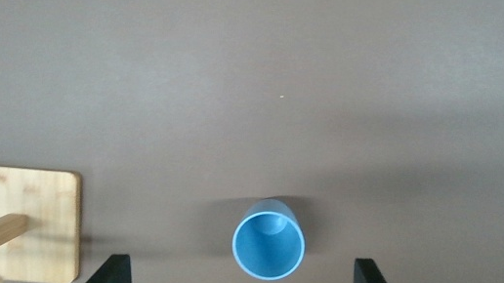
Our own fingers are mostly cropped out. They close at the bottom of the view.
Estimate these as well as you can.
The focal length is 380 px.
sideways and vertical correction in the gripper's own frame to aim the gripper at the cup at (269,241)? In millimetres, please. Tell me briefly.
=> You'd move 13mm right and 109mm down.
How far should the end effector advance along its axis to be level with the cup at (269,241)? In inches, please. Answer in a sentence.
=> The remaining forward travel before the fingers are even with the cup at (269,241) is 13.2in.
